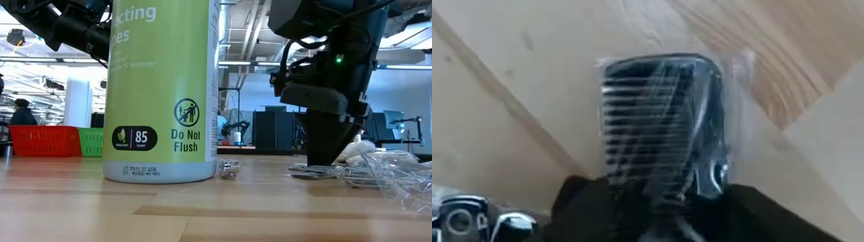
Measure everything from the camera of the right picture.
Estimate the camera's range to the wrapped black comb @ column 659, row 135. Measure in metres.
around 0.091 m

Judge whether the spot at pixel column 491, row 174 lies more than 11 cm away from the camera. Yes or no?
no

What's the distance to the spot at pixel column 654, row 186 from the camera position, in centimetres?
around 9.1 cm

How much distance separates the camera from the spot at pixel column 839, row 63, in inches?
around 3.8 in

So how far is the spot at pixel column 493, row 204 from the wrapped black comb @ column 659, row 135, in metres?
around 0.037 m

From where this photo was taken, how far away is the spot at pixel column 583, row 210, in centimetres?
around 8.3 cm

